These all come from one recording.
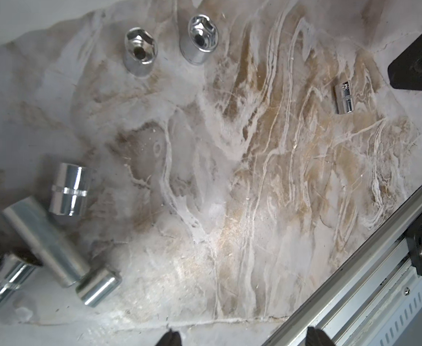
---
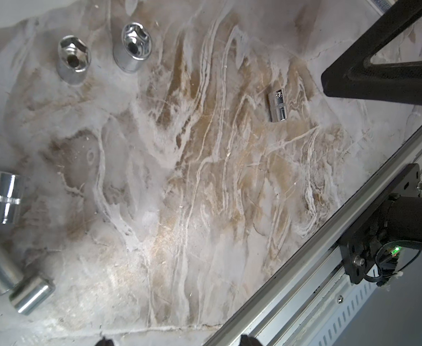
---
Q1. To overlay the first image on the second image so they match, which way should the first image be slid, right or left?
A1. left

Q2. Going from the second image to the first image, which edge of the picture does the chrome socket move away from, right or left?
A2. left

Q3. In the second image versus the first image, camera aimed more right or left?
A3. right

